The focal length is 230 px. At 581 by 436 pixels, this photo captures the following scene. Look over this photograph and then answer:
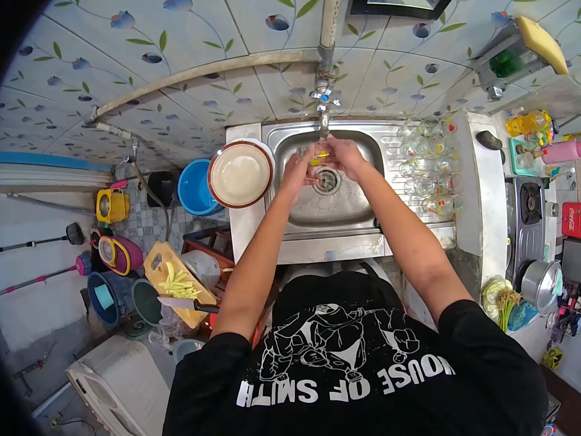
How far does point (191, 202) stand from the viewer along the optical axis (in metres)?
1.293

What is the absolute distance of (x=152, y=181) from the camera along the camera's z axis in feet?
4.738

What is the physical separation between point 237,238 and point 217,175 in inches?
8.80

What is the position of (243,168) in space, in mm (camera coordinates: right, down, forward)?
(-151, -154, 696)

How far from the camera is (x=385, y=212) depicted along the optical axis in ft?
1.308

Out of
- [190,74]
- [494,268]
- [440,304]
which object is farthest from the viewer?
[494,268]

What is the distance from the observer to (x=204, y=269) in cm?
76.1

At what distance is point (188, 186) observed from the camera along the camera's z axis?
1.263m

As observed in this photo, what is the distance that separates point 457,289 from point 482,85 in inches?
16.11

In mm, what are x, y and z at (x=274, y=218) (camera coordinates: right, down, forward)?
(-34, 1, 466)

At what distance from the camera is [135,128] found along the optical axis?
1.995 feet

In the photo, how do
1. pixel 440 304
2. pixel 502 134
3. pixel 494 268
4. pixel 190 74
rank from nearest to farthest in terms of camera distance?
1. pixel 440 304
2. pixel 190 74
3. pixel 494 268
4. pixel 502 134

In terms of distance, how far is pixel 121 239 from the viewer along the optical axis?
1503 millimetres

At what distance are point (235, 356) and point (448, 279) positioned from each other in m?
0.318

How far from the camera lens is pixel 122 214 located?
1473mm

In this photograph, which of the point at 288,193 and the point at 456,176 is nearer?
the point at 288,193

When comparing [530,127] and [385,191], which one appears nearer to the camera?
[385,191]

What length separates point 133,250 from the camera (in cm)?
152.8

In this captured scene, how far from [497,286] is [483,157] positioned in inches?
16.68

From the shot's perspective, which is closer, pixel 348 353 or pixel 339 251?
pixel 348 353

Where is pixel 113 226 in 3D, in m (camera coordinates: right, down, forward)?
(-1.587, 0.061, 1.567)

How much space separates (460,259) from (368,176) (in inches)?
22.32

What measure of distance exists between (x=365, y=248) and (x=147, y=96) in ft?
2.674
